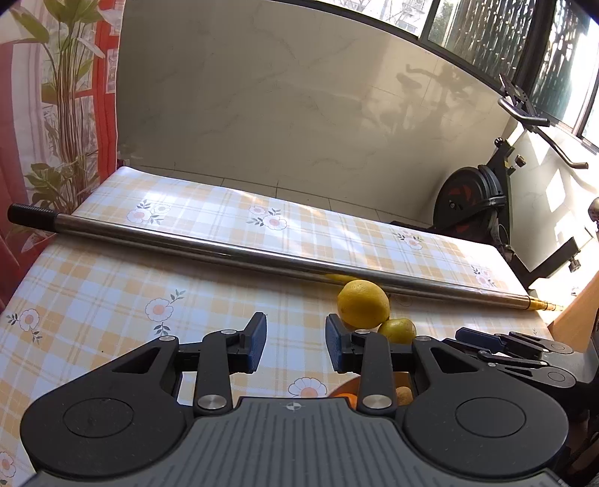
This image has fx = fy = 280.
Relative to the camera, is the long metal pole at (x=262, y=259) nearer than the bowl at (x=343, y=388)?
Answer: nope
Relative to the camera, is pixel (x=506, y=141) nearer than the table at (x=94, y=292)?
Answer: nope
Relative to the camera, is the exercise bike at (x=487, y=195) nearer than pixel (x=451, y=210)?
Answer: yep
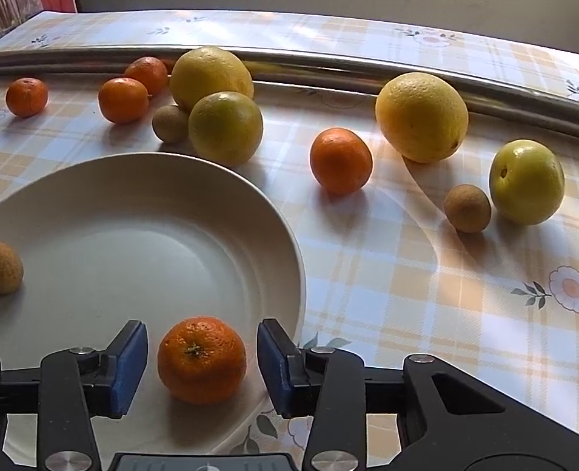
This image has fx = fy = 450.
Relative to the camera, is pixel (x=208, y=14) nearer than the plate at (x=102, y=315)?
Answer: nope
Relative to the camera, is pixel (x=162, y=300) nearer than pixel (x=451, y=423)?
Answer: nope
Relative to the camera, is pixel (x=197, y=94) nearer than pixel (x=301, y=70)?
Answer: yep
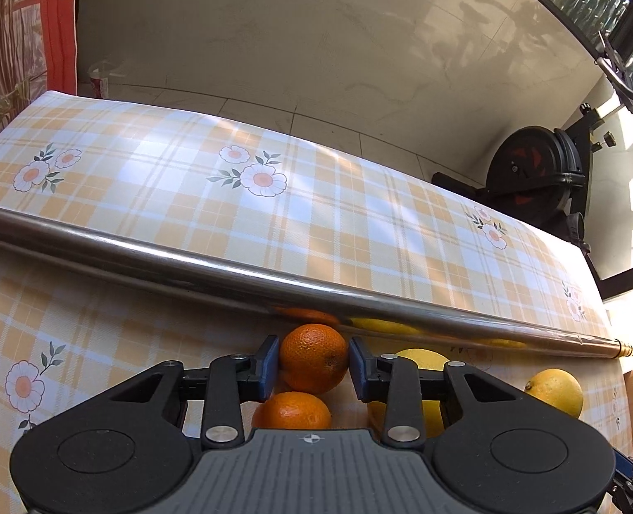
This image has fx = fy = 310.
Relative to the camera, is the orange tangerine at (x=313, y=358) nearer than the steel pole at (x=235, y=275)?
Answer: yep
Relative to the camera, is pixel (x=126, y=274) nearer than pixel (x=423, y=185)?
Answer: yep
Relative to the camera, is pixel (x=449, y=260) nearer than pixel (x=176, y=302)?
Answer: nope
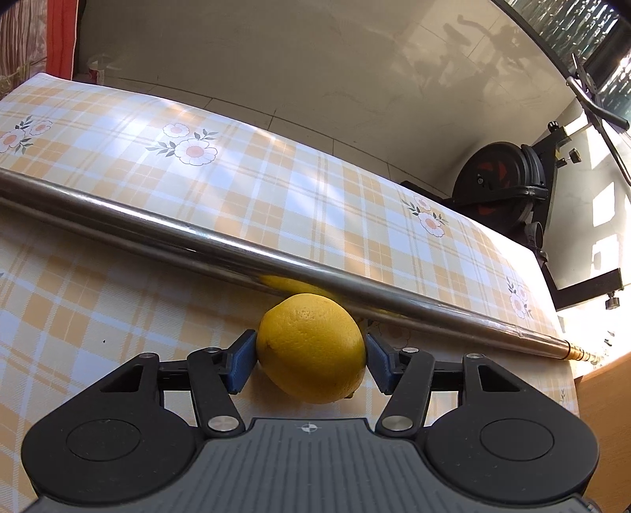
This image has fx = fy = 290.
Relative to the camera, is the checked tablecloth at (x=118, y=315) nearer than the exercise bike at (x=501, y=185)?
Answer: yep
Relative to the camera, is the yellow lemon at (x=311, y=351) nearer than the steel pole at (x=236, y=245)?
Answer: yep
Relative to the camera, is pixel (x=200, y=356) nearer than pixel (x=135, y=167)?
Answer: yep
